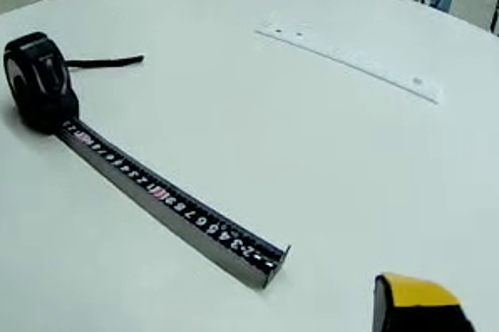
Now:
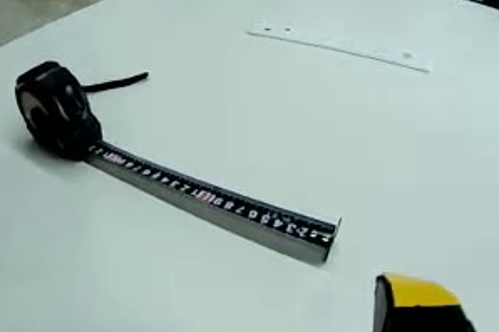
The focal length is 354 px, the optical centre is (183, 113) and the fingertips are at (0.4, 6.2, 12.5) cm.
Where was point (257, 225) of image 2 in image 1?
[202, 234]
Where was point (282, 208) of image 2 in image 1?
[232, 221]
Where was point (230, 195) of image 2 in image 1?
[183, 196]
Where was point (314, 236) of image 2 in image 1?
[258, 258]
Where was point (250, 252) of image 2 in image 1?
[193, 261]
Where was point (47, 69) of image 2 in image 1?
[34, 39]
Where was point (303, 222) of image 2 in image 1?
[251, 240]
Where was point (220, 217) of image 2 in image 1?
[168, 217]
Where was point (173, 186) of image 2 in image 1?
[131, 177]
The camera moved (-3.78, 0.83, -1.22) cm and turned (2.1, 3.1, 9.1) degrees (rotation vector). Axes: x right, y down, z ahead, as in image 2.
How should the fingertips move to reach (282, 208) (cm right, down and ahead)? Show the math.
Match in image 1: (232, 221)
Lens distortion: small
Without the rotation = (232, 221) rotated by (-2.1, -3.1, -9.1) degrees = (231, 227)
Parallax in x = 231 - 282 = -51 px
Pixels from centre = 231 - 183 = 48 px
Depth = (focal length × move right - pixels from centre × move ahead) / parallax = (354 × (-3.78) - 48 × (-1.22)) / (-51) = (-1338.12 - (-58.56)) / (-51) = -1279.56 / (-51) = 25.1 cm
Right of the camera ≈ 7.4 cm
Down from the camera ≈ 7.1 cm
Offset = (right, down, depth) - fingertips = (7.4, 7.1, 25.1) - (0.4, 6.2, 12.5) = (7.0, 0.9, 12.6) cm
Between the fingers? no
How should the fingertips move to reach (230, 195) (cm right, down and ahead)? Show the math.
Match in image 1: (183, 196)
Lens distortion: small
Without the rotation = (183, 196) rotated by (-2.1, -3.1, -9.1) degrees = (178, 210)
Parallax in x = 178 - 230 = -52 px
Pixels from centre = 178 - 183 = -5 px
Depth = (focal length × move right - pixels from centre × move ahead) / parallax = (354 × (-3.78) - (-5) × (-1.22)) / (-52) = (-1338.12 - 6.1) / (-52) = -1344.22 / (-52) = 25.9 cm
Right of the camera = (x - centre x) × depth / focal length = (230 - 183) × 25.9 / 354 = 3.4 cm
Down from the camera = (y - centre y) × depth / focal length = (195 - 113) × 25.9 / 354 = 6.0 cm
Offset = (right, down, depth) - fingertips = (3.4, 6.0, 25.9) - (0.4, 6.2, 12.5) = (3.0, -0.2, 13.4) cm
Between the fingers? no
